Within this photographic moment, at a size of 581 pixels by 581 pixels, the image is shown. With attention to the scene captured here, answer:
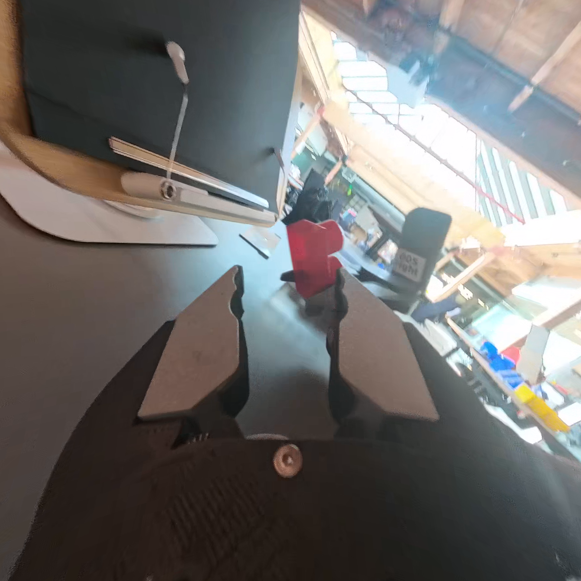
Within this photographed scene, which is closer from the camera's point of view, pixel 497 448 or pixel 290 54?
pixel 497 448

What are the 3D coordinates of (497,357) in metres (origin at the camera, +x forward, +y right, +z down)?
(2.497, 2.125, 0.684)

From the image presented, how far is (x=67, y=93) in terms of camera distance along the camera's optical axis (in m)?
0.118

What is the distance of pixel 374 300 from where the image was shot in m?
0.103

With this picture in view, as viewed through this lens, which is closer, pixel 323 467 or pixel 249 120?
pixel 323 467

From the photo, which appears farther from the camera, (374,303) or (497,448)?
(374,303)

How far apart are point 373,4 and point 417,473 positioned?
537.1 cm

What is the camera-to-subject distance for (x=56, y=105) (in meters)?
0.115

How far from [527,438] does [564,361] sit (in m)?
1.942

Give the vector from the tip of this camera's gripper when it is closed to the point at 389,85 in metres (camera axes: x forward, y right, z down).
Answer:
(3.274, 1.389, -2.863)

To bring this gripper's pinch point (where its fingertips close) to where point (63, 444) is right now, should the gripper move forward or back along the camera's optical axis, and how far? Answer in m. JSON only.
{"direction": "back", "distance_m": 0.040}

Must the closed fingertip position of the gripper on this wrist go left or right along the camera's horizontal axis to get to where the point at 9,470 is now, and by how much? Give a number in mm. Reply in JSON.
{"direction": "left", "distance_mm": 112}

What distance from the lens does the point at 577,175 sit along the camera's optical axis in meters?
2.974

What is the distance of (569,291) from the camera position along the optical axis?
4.434 m

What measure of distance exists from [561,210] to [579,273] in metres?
1.460

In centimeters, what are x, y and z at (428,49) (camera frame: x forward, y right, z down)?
(325.4, 184.8, -321.7)

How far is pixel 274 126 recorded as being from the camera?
0.315 meters

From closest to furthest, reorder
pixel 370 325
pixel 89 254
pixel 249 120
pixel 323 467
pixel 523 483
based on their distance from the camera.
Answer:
pixel 323 467
pixel 370 325
pixel 89 254
pixel 249 120
pixel 523 483

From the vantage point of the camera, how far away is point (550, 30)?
7.829 ft

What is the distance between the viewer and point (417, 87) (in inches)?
121.37

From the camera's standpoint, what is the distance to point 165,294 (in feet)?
0.743

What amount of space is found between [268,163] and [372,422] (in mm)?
329

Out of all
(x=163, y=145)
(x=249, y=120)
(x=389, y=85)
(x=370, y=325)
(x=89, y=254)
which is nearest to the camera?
(x=370, y=325)

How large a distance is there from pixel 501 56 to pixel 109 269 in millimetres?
4693

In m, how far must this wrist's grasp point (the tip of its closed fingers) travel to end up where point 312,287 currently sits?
0.045

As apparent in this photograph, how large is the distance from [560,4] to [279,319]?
4.026 m

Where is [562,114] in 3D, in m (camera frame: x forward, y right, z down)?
(2.912, 3.244, -2.106)
